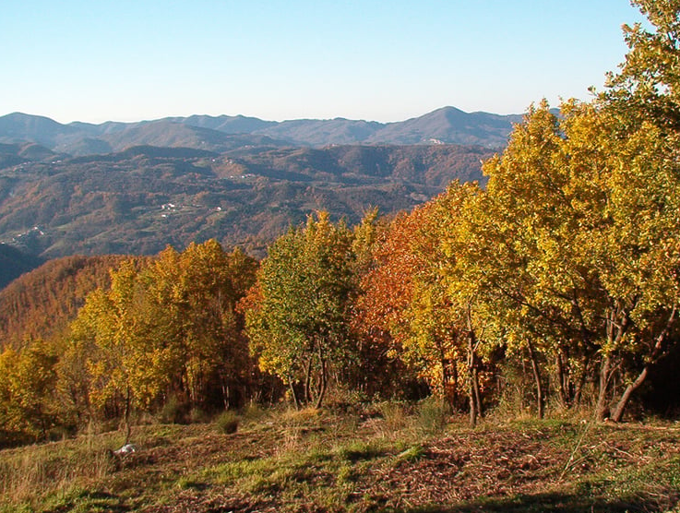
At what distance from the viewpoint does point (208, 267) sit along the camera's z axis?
47.6 metres

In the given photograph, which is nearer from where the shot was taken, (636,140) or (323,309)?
(636,140)

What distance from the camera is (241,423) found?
24.7 meters

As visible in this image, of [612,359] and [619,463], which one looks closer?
[619,463]

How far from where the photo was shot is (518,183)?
17.1 meters

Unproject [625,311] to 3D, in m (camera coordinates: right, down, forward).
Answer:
(7.36, 1.42, 15.28)

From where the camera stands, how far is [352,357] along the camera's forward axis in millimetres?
30635

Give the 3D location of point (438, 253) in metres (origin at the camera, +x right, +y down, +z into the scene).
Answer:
(3.39, -0.11, 20.73)

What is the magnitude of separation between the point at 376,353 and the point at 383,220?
969 inches

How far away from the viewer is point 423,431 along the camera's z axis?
16798 mm

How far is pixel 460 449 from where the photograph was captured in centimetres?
1296

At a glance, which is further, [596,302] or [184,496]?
[596,302]

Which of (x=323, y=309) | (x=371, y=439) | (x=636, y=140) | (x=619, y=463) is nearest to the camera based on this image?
(x=619, y=463)

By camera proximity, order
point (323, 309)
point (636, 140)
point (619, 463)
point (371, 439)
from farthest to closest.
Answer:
point (323, 309) → point (371, 439) → point (636, 140) → point (619, 463)

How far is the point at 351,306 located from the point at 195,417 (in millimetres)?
9240

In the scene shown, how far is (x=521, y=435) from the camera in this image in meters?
13.9

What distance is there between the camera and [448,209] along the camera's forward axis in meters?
20.1

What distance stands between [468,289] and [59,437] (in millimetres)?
27196

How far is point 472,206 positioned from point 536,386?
7646 mm

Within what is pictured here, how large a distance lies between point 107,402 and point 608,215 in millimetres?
43093

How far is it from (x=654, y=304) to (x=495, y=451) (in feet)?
16.1

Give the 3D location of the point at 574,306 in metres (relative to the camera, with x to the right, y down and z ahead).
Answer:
(6.24, 1.34, 15.88)

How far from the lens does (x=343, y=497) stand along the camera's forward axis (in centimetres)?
1066
